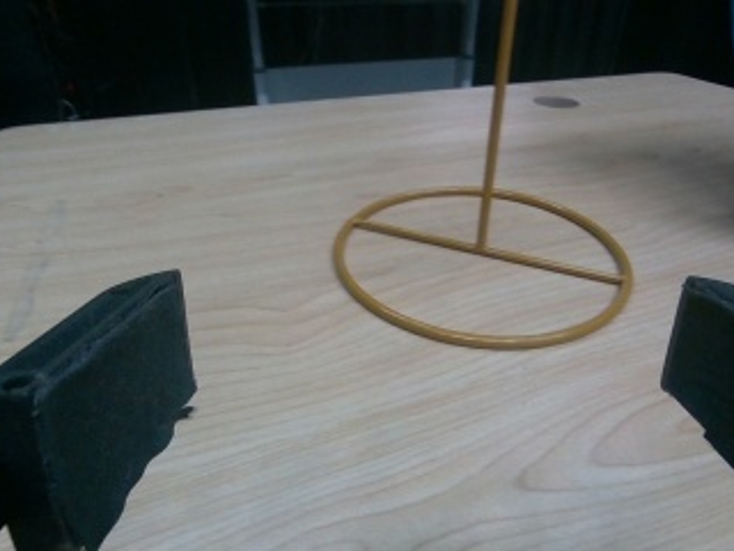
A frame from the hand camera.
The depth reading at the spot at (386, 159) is 40 cm.
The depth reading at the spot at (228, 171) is 38 cm.
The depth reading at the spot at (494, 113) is 24 cm.
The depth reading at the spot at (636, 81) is 63 cm.
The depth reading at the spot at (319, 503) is 16 cm.
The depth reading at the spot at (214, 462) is 17 cm.
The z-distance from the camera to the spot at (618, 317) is 23 cm.
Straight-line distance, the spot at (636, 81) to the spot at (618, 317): 53 cm.
